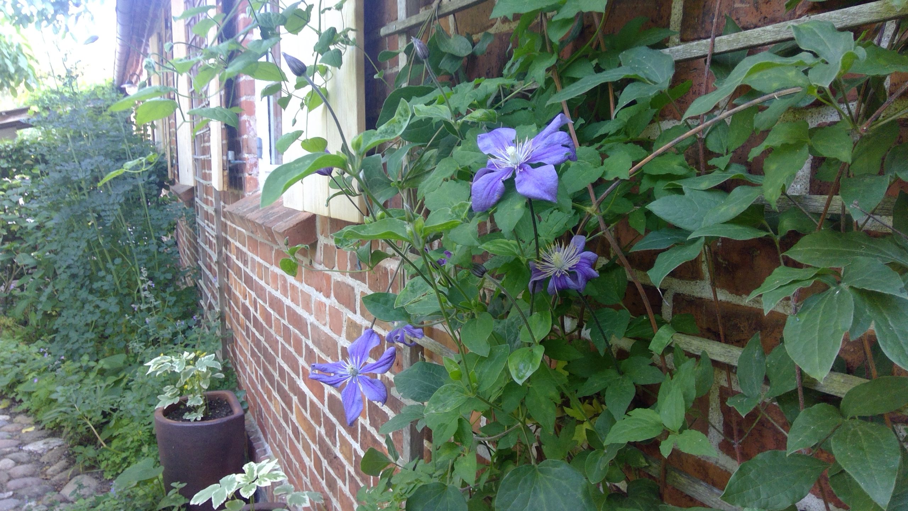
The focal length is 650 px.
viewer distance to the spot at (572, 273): 78 centimeters
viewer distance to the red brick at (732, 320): 77 centimeters
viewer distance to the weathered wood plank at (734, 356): 74 centimeters
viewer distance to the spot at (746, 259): 75 centimeters
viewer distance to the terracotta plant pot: 239 centimeters
